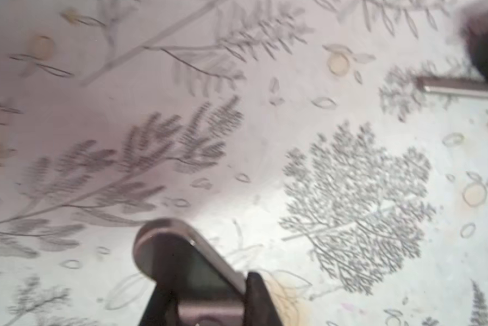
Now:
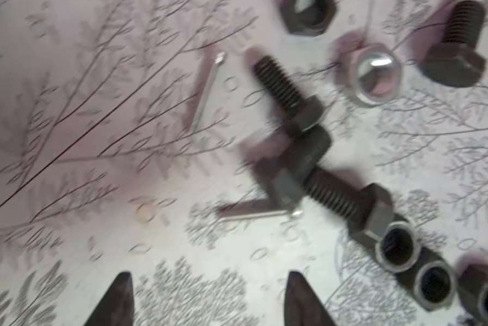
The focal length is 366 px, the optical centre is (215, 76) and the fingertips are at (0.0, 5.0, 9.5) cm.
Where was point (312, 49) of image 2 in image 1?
out of view
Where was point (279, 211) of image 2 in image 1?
out of view
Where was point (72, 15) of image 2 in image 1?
out of view
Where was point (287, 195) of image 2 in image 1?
out of view
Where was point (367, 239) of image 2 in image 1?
out of view
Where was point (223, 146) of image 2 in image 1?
[441, 7]
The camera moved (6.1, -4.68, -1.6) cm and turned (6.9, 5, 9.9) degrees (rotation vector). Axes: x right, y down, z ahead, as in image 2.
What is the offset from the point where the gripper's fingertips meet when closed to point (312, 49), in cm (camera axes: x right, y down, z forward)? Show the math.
Same point in image 1: out of view, so can't triangulate
Depth ≈ 15.9 cm
Right of the camera = (x − centre x) × depth / focal length = (312 − 215) × 15.9 / 366 = 4.2 cm
Down from the camera = (y − centre y) × depth / focal length = (49 − 76) × 15.9 / 366 = -1.2 cm
Offset = (right, down, depth) − fingertips = (4.2, -1.2, 15.9) − (0.0, 5.0, 9.5) = (4.2, -6.2, 6.4) cm
Would closing now pinch that exact spot? no
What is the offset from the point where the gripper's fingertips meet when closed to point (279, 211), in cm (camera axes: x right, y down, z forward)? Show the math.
Same point in image 1: out of view, so can't triangulate
Depth ≈ 15.4 cm
Right of the camera ≈ 2.7 cm
Down from the camera ≈ 5.3 cm
Offset = (right, down, depth) − fingertips = (2.7, 5.3, 15.4) − (0.0, 5.0, 9.5) = (2.7, 0.3, 5.9) cm
Would closing now pinch that exact spot? no
